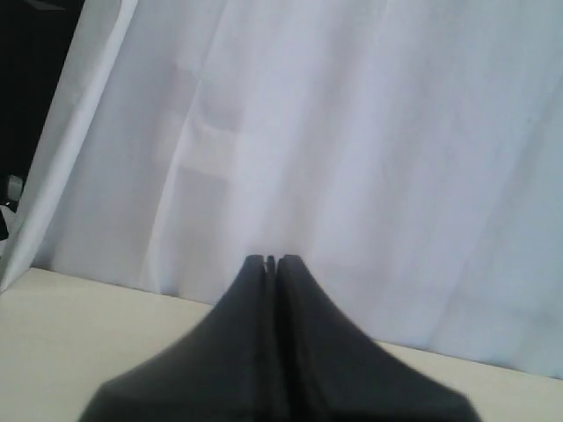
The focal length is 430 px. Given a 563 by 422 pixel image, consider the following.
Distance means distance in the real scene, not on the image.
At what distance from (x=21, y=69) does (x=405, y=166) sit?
0.651m

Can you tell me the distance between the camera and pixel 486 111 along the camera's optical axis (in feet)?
2.258

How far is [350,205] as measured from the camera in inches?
27.63

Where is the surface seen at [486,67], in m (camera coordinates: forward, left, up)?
(0.672, -0.318, 0.191)

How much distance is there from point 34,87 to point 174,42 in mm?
288

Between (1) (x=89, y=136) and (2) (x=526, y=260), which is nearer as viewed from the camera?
(1) (x=89, y=136)

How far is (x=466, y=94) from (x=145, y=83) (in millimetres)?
486

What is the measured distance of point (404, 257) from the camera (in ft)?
2.407

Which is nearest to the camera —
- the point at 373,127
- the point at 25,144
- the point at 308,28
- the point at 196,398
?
the point at 196,398

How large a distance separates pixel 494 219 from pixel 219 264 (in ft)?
1.526

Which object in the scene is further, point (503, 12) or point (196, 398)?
point (503, 12)

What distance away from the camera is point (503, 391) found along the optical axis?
2.338ft

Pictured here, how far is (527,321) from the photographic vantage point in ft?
2.578

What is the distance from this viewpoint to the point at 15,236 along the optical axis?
624 mm

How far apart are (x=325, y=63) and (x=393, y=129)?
0.490 ft

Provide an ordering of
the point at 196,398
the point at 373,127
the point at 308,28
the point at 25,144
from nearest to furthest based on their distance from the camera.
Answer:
the point at 196,398, the point at 308,28, the point at 373,127, the point at 25,144

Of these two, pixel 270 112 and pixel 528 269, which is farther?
pixel 528 269

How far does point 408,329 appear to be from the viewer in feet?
2.528

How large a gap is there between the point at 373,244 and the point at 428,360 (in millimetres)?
221

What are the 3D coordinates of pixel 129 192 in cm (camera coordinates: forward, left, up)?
(66.1, 22.8, -0.1)

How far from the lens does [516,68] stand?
26.62 inches

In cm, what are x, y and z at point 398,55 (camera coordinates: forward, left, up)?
(65.5, -17.9, 20.4)

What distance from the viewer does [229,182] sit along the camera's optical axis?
2.202ft
